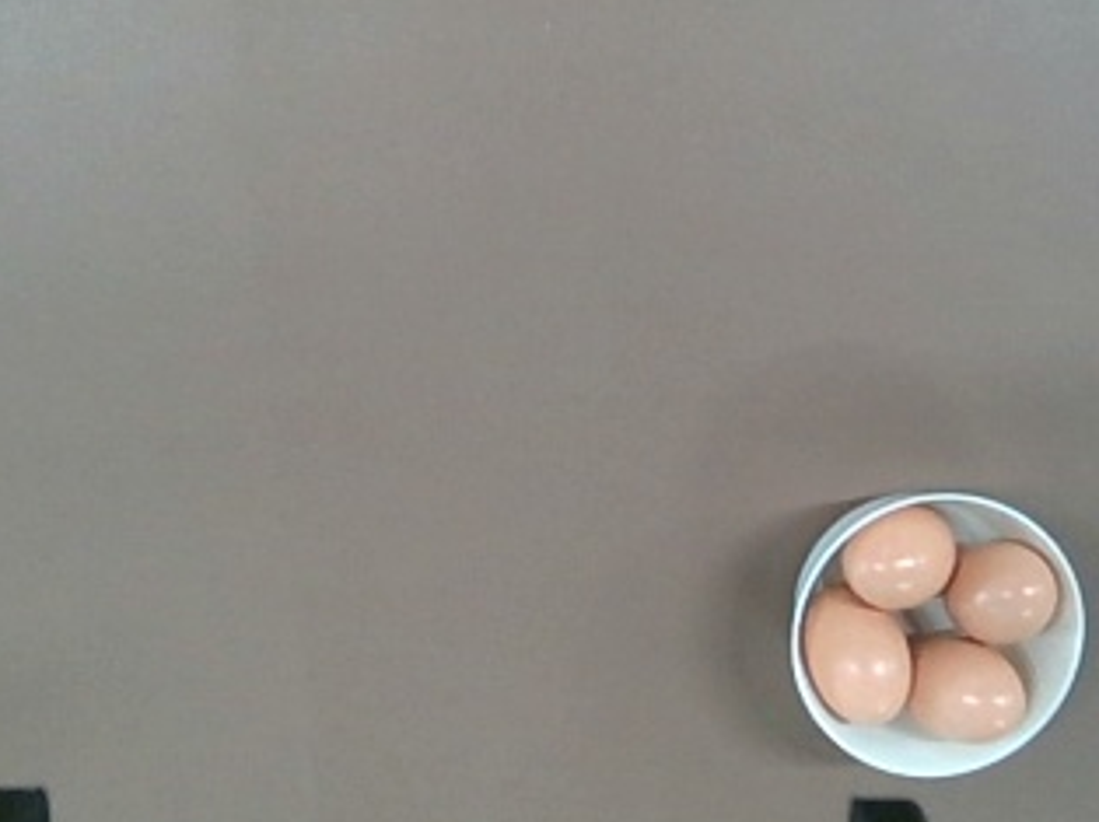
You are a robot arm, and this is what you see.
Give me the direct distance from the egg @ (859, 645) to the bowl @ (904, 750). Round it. 5 cm.
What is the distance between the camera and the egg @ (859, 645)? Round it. 53 cm.
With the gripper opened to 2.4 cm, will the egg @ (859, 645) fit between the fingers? No.
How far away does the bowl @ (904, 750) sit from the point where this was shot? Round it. 55 cm.
